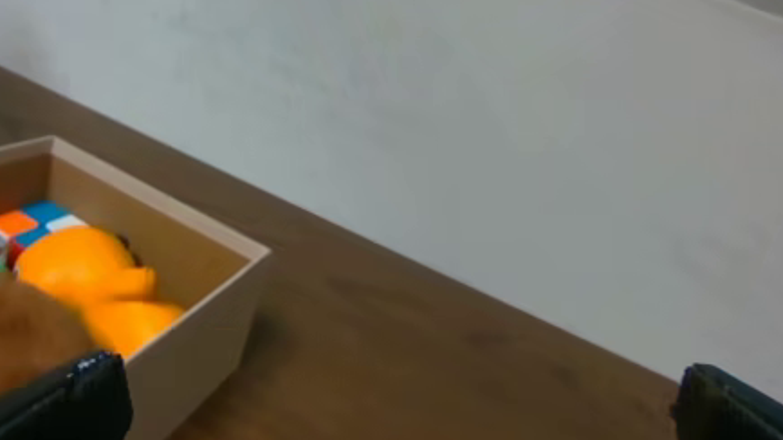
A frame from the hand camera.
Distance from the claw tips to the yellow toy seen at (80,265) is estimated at 0.314 metres.
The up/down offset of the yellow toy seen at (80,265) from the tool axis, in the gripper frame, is 0.113 metres down.
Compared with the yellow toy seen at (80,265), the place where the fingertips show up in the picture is lower.
